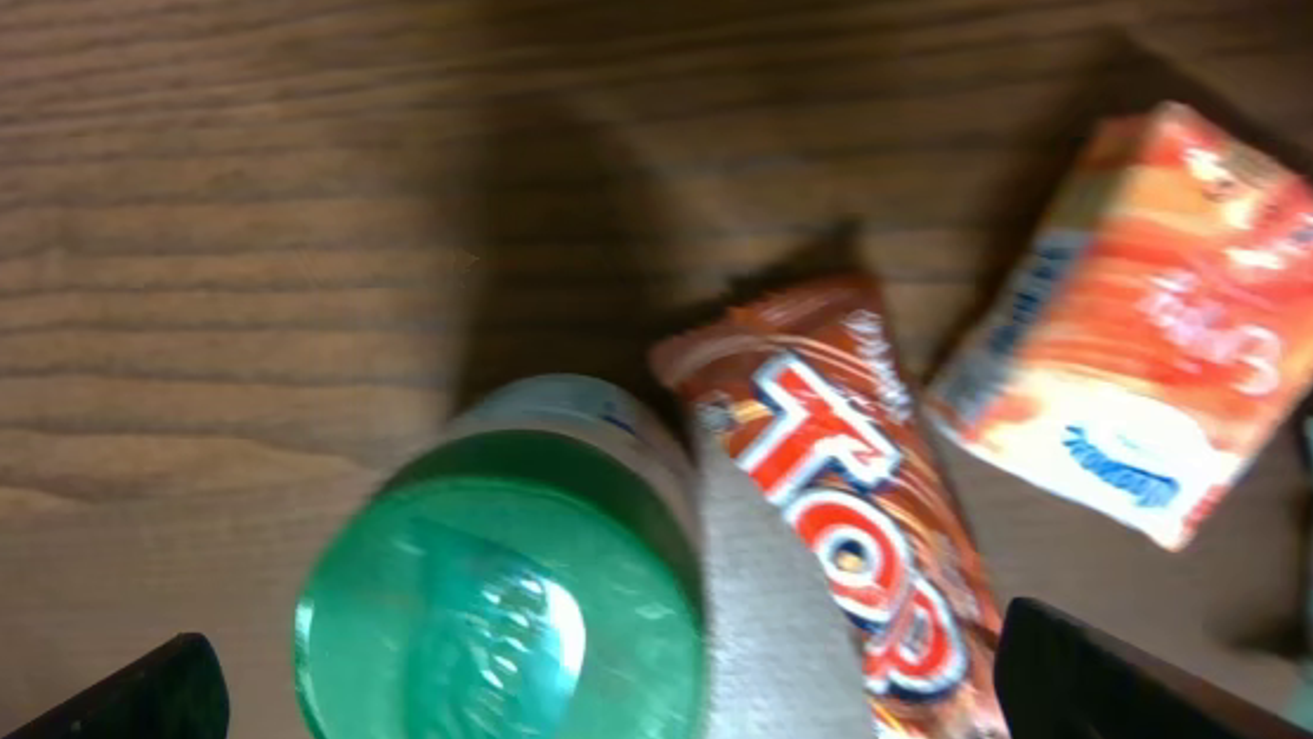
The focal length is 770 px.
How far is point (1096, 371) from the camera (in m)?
0.146
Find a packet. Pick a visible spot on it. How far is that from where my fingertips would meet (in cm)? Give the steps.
Where the fingertips would meet: at (588, 689), depth ~ 9.5 cm
Packet: at (1125, 378), depth ~ 14.6 cm
Ahead = object depth - fingertip depth = 14.6 - 9.5 = 5.1 cm
Right of the fingertips ~ 10.3 cm
Down from the fingertips ~ -4.0 cm
Straight-line distance = sqrt(ahead**2 + right**2 + down**2) = sqrt(5.1**2 + 10.3**2 + (-4.0)**2) = 12.2 cm
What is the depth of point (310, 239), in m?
0.190
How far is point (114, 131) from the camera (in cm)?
18.9
